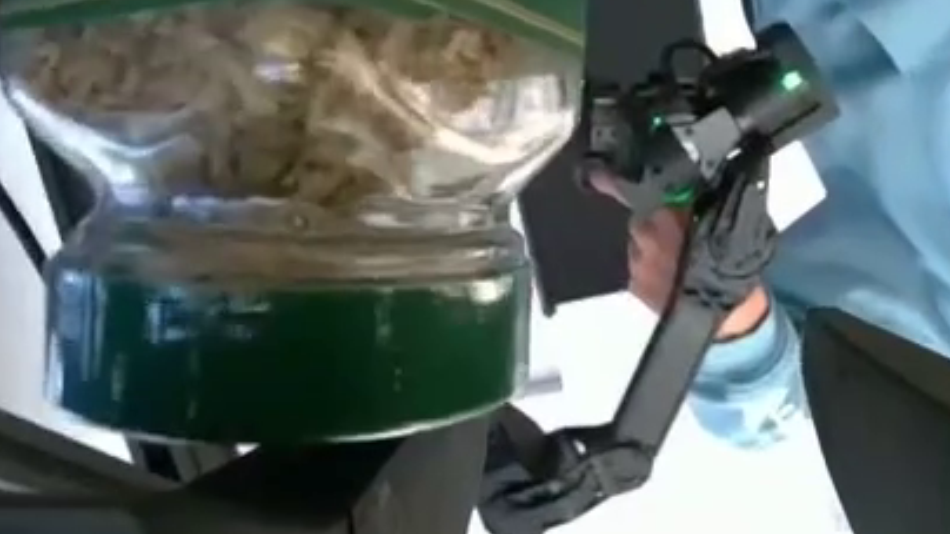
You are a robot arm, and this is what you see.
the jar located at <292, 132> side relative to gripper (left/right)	Left
